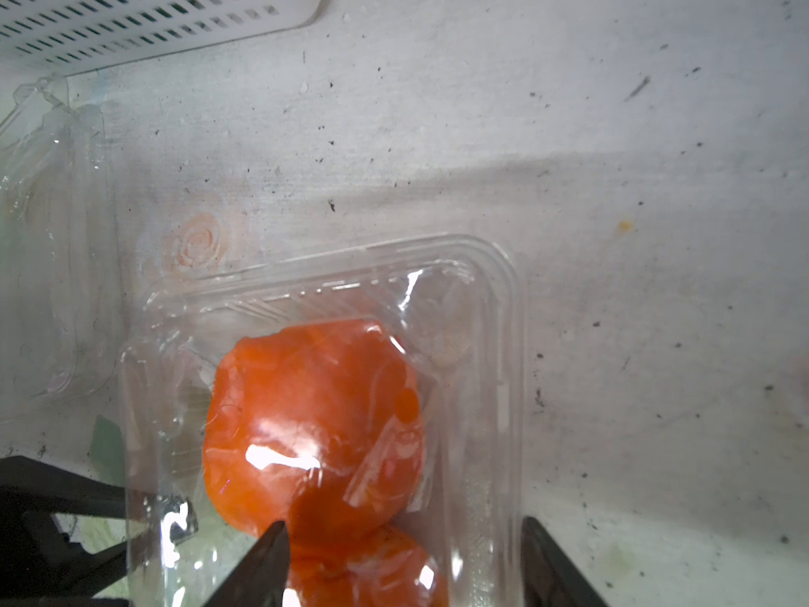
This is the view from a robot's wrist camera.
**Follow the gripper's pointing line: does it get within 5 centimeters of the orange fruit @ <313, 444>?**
Yes

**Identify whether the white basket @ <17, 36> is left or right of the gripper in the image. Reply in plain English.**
To grasp the white basket @ <17, 36>, the jaws have to slide left.

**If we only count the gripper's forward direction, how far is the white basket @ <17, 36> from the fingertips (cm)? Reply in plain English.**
Along the tool axis, the white basket @ <17, 36> sits beyond the tool tip by 19.4 centimeters.

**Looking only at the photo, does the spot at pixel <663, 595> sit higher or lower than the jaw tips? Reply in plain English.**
The spot at pixel <663, 595> is lower in the photo.

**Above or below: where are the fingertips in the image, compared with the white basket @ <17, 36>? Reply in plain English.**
The fingertips appear below the white basket @ <17, 36> in the image.

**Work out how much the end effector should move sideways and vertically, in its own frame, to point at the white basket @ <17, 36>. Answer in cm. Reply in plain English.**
The sideways and vertical offset from the gripper's axis to the white basket @ <17, 36> is 22.7 centimeters to the left and 13.9 centimeters up.

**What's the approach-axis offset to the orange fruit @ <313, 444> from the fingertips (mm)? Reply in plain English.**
Along the gripper's pointing direction, the orange fruit @ <313, 444> lies ahead of the fingertips by 24 millimeters.

